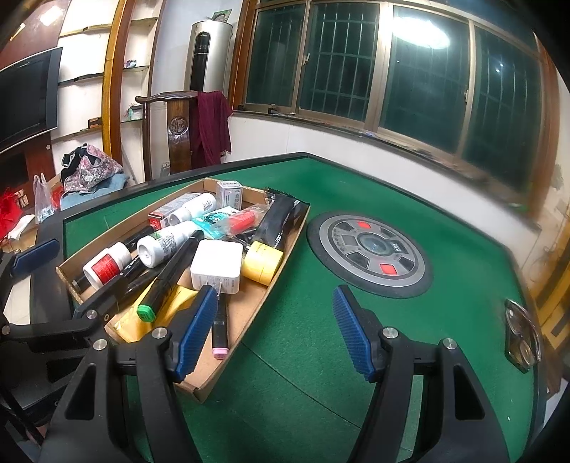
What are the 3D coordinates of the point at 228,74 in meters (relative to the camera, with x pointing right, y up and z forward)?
(-0.406, 1.420, 1.549)

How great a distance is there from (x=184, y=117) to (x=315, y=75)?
43.26 inches

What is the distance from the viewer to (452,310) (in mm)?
216

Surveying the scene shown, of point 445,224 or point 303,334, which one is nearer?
point 303,334

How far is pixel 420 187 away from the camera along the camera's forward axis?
1072 millimetres

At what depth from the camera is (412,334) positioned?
0.617ft

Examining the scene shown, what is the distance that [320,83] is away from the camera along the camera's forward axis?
1387 mm

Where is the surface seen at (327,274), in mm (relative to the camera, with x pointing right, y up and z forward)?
(66, -48, 262)

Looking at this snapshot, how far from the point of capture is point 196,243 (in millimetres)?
227

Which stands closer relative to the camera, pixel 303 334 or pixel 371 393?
pixel 371 393

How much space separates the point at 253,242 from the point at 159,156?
5.911 feet

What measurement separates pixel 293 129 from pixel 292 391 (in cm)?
161.8

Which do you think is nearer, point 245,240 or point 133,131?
point 245,240

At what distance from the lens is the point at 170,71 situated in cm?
131.2

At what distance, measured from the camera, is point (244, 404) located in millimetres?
126

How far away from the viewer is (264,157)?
0.68 m

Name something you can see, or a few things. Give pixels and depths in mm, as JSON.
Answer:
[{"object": "plug", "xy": [216, 265], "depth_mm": 191}, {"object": "round panel", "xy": [371, 255], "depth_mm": 304}, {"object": "tape roll", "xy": [262, 264], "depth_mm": 212}, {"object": "table", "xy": [321, 356], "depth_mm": 168}]

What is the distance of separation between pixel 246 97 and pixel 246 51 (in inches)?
18.31
